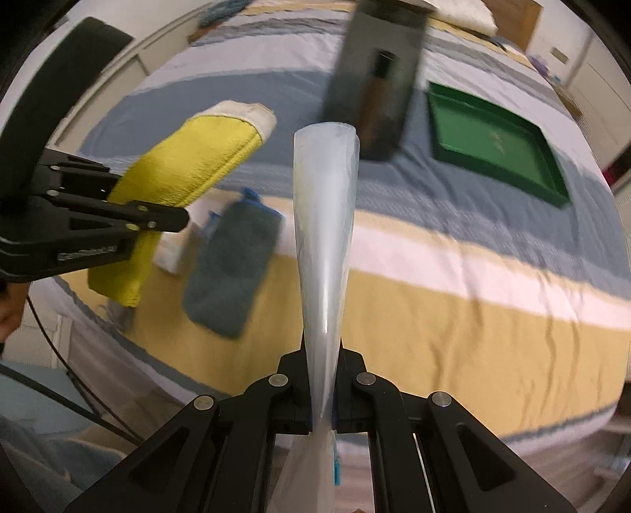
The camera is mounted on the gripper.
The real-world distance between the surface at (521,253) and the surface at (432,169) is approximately 17.4 cm.
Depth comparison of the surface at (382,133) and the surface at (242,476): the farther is the surface at (382,133).
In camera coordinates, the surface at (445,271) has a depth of 25.9 cm.
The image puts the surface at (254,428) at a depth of 5.6 cm.
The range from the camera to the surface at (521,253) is 26.2 cm.
